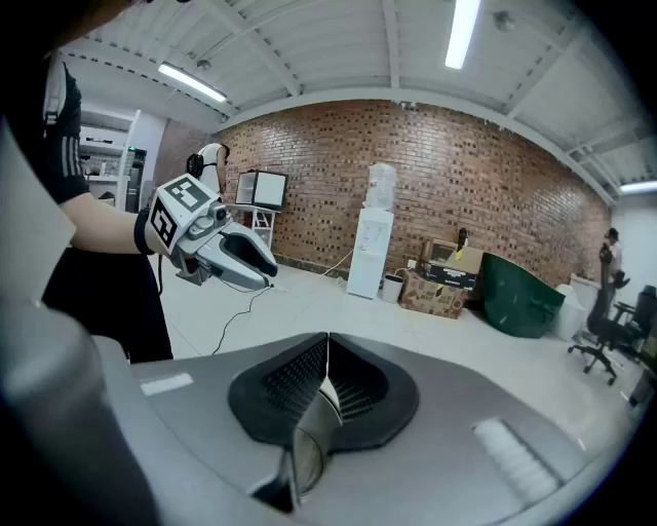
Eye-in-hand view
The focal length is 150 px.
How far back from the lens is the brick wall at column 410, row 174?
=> Its depth is about 151.7 centimeters.
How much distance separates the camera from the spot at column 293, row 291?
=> Depth: 138.4 centimeters.
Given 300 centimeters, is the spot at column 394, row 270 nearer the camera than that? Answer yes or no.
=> yes
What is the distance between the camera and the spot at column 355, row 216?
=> Depth: 180.2 centimeters.
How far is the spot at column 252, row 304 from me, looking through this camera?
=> Around 102.9 centimeters.
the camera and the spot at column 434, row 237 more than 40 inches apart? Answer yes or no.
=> yes
